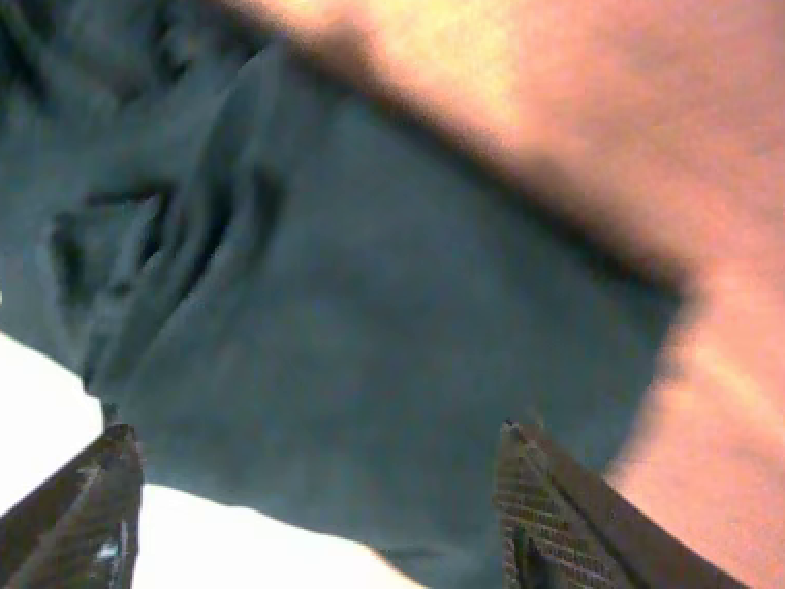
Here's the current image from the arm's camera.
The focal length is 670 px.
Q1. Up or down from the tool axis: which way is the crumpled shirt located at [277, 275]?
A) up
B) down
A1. B

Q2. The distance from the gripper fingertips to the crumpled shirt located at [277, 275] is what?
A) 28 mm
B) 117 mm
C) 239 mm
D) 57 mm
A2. B

